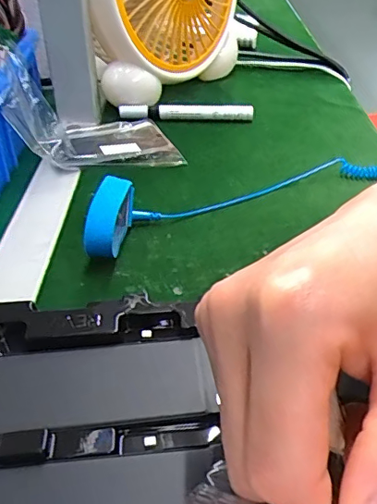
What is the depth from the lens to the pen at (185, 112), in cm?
55.5
